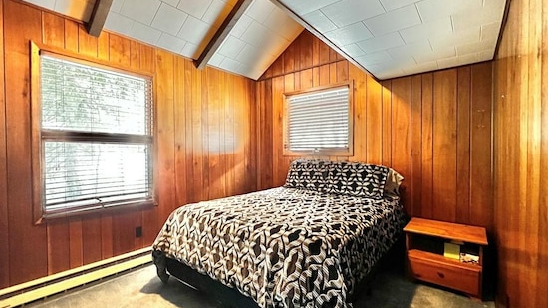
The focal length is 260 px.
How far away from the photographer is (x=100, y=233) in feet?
7.88

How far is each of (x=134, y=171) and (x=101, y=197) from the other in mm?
390

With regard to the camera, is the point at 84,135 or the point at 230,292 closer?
the point at 230,292

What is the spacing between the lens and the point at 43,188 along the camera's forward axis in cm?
209

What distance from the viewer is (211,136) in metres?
3.47

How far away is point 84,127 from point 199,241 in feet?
5.03

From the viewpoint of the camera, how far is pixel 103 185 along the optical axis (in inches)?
97.1

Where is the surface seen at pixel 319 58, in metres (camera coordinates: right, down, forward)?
(0.58, -1.24, 3.49)

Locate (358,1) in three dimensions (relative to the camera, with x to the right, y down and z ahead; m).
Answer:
(0.48, -0.88, 1.58)

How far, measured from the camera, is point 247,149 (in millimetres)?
4012

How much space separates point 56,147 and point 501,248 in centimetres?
343

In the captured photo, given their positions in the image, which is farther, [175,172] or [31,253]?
[175,172]

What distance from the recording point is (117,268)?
2.41m

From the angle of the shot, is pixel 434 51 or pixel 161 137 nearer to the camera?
pixel 434 51

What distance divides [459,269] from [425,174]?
38.9 inches

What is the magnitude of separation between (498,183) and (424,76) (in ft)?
4.44

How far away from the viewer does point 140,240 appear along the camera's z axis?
8.90ft

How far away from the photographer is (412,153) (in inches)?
113

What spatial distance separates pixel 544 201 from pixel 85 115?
118 inches

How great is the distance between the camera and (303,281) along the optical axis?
4.57ft

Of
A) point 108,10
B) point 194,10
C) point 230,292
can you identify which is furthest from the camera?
point 194,10

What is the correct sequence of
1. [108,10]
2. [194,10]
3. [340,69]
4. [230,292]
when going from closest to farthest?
[230,292] → [108,10] → [194,10] → [340,69]

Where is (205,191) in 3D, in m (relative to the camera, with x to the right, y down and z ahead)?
(-0.90, 0.50, 3.38)
